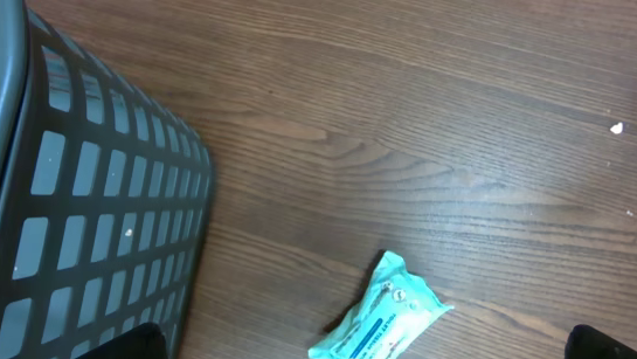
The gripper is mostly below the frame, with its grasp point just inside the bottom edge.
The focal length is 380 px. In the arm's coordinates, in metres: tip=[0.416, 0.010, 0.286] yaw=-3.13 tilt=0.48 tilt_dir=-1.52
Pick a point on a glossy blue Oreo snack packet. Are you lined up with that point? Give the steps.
Glossy blue Oreo snack packet: at (399, 309)
Spot straight below the gripper: (365, 251)
Gap right in the image ≈ 0.031 m
Gap up in the image ≈ -0.051 m
Image right, in the arm's axes = (cos(yaw), sin(yaw)) = (cos(-3.13), sin(-3.13)) = (-1.000, -0.012)
Image up, in the arm's axes = (-sin(yaw), cos(yaw)) = (0.012, -1.000)
Move = gap right * image right + gap up * image up = 0.031 * (-1.000, -0.012) + (-0.051) * (0.012, -1.000) = (-0.032, 0.051) m
New position = tip + move = (0.416, 0.010) + (-0.032, 0.051) = (0.384, 0.061) m
Distance to move = sqrt((-0.032)^2 + 0.051^2) = 0.060 m
Lined up (within 0.02 m)? 0.060 >= 0.02, so no
